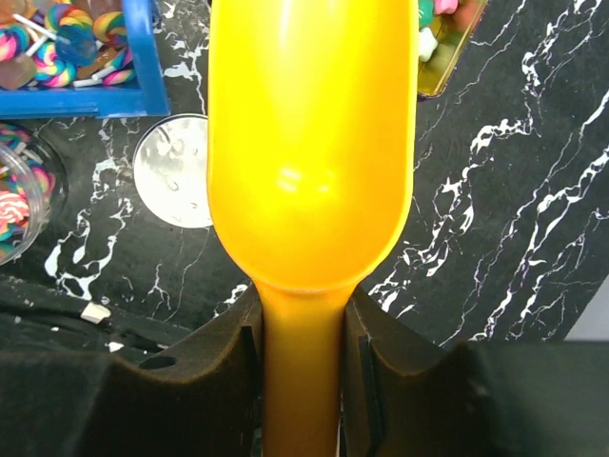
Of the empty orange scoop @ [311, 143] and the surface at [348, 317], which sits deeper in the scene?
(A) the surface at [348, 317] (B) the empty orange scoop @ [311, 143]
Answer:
(B) the empty orange scoop @ [311, 143]
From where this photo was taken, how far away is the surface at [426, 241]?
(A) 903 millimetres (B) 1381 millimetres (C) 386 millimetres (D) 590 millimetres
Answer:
(C) 386 millimetres
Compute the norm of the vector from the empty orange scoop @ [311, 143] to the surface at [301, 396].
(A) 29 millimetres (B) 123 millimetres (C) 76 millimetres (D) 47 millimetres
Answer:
(C) 76 millimetres
